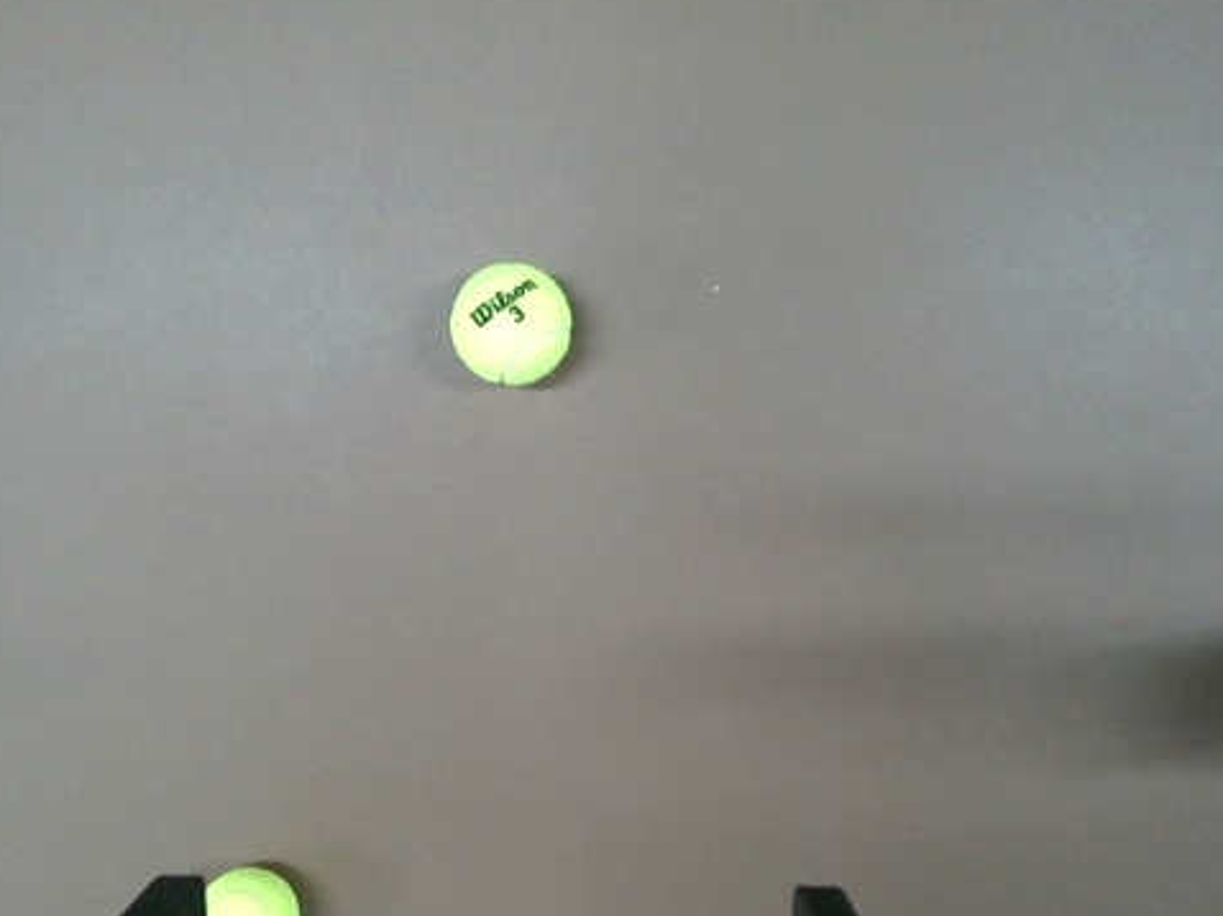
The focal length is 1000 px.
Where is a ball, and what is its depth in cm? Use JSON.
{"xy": [512, 313], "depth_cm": 54.2}
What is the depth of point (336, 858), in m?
0.677
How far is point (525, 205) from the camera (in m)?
0.591
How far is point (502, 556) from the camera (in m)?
0.631
